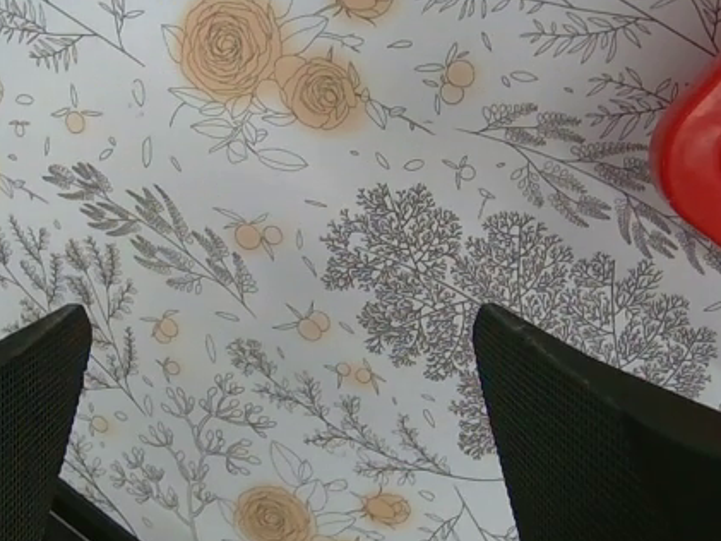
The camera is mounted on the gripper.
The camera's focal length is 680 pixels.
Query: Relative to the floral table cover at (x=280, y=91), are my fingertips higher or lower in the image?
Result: In the image, the fingertips appear lower than the floral table cover at (x=280, y=91).
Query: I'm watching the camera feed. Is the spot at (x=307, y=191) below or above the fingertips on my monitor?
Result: In the frame, the spot at (x=307, y=191) is above the fingertips.
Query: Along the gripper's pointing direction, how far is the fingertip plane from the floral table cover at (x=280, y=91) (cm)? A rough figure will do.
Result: I'd say 13 cm.
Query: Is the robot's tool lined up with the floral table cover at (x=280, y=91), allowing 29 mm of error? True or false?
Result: False.
